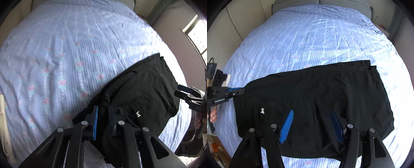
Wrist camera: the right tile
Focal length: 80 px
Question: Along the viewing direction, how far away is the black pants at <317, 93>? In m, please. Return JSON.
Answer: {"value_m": 0.223}

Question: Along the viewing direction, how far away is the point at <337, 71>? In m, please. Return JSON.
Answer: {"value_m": 0.247}

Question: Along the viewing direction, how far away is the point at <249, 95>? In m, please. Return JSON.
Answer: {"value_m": 0.224}

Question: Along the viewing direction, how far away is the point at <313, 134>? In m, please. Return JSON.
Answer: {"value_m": 0.177}

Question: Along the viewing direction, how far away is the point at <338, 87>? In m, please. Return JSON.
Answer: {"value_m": 0.226}

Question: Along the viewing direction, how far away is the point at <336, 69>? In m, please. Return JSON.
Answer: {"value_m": 0.251}

